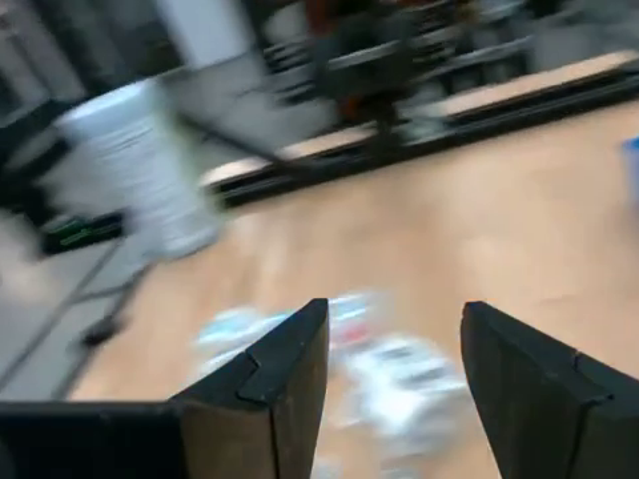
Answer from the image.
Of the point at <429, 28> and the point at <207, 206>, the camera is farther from the point at <207, 206>.
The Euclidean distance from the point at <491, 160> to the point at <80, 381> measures 528 millimeters.
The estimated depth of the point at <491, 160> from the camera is 523 millimeters.
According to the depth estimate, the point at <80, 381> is 462 millimeters from the camera.
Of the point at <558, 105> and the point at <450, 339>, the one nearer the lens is the point at <450, 339>.
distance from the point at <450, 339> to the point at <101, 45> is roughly 573 millimeters
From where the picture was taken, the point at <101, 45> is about 586 millimeters away.
